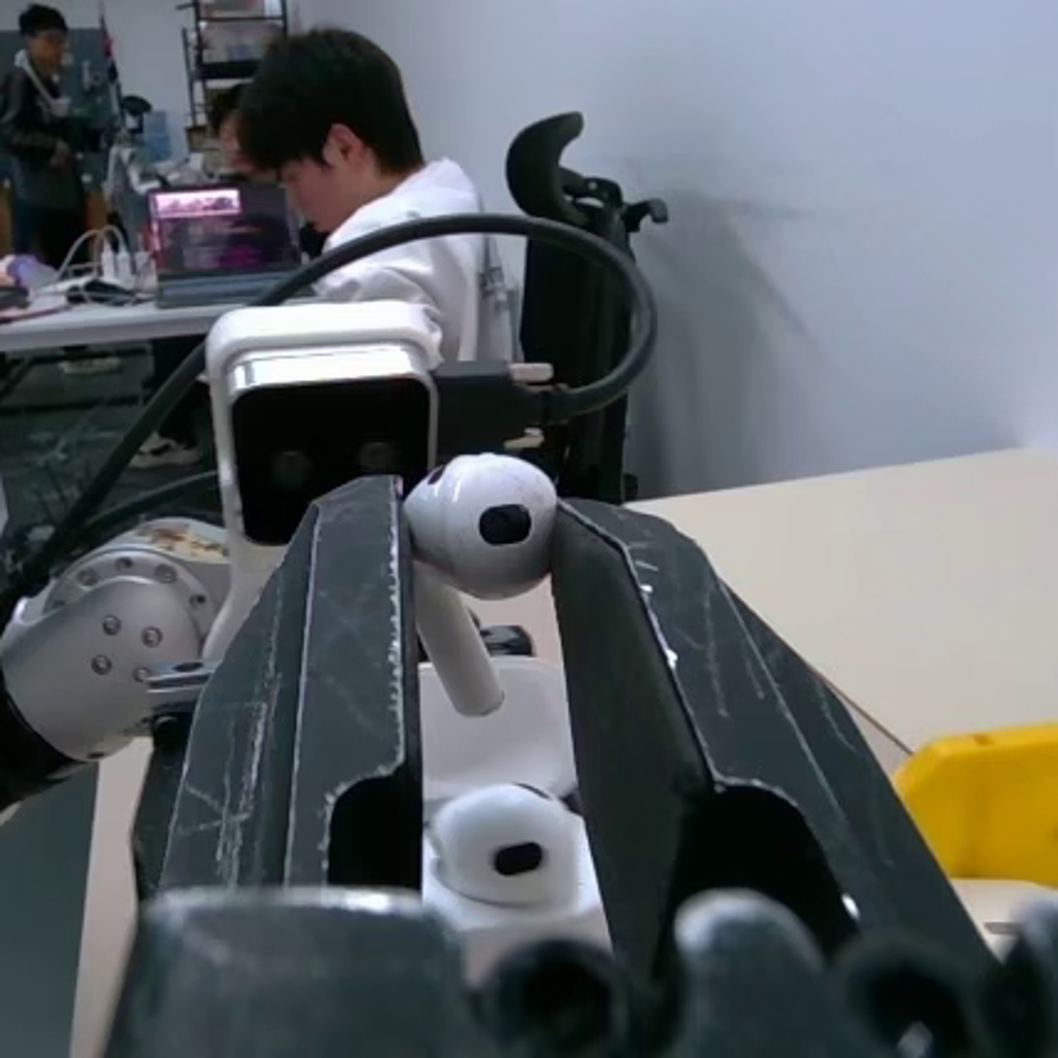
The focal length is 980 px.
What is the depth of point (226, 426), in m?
0.19
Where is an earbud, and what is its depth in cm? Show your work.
Position in the image: (483, 512)
Endpoints: (482, 456), (482, 596)
Size in pixels = 596 − 456 = 140 px
Physical size ≈ 1.5 cm
Distance = focal length × physical size / size in pixels = 980 × 1.5 / 140 = 10.5 cm
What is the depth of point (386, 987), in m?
0.04
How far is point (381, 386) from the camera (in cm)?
19.0
